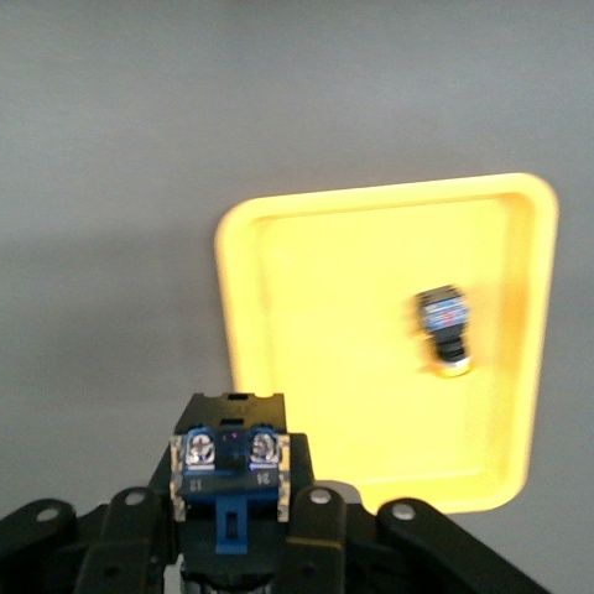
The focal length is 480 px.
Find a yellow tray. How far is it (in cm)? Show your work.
Pixel: (324, 271)
Edges: (232, 367), (543, 337)
Span in the image = √((543 - 232)² + (367 - 337)²) = 312 px
Real span ≈ 27.2 cm
Distance from the camera = focal length × real span / span in the image = 480 × 27.2 / 312 = 41.8 cm
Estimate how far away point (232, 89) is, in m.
0.37
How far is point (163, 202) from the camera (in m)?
0.40
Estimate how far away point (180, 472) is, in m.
0.12
